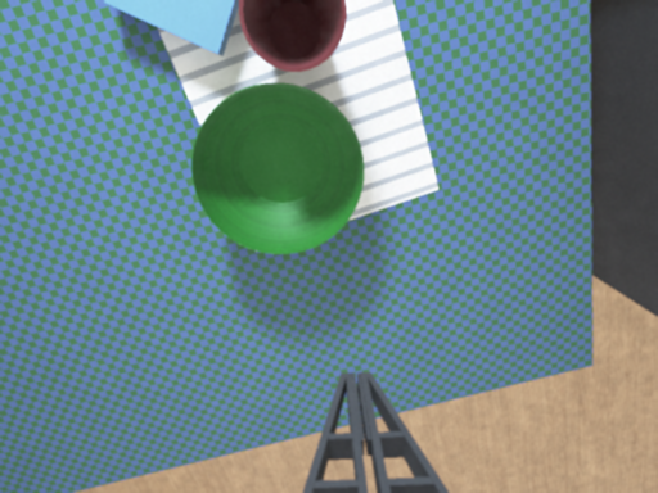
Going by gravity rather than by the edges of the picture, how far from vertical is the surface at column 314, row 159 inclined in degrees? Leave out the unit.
89

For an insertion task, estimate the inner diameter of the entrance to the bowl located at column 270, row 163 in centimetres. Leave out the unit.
16.0

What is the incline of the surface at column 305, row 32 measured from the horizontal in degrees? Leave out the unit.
0

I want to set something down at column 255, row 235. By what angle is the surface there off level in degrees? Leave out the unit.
66

